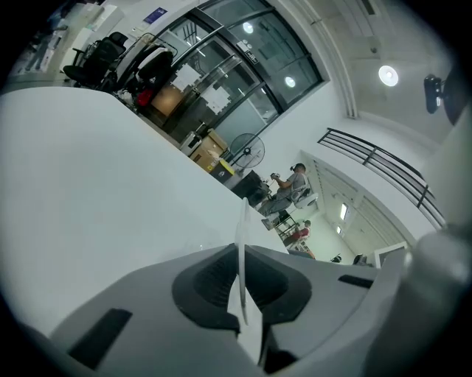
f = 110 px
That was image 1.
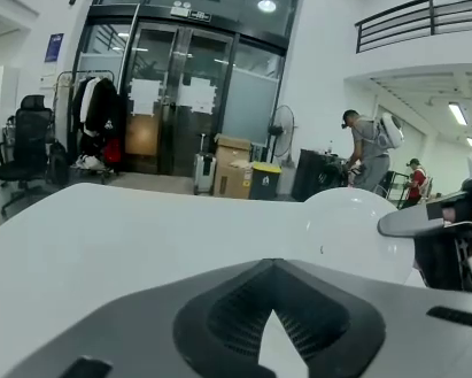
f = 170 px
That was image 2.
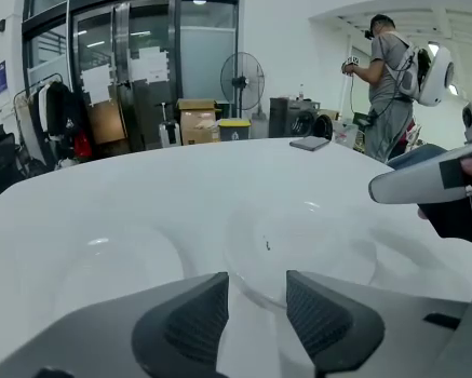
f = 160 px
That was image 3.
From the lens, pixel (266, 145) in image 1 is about 2.68 metres away.
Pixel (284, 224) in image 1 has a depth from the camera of 4.55 metres.
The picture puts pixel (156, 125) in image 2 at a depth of 2.63 metres.
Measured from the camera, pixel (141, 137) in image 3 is 2.49 metres away.
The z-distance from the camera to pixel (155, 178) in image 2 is 2.74 metres.
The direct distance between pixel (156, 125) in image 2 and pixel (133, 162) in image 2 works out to 0.72 metres.
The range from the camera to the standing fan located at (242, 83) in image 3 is 2.02 metres.
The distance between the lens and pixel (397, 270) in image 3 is 0.11 metres.
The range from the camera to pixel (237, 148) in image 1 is 2.92 metres.
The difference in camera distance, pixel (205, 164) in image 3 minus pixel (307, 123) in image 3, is -1.84 metres.
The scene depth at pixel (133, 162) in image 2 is 2.77 metres.
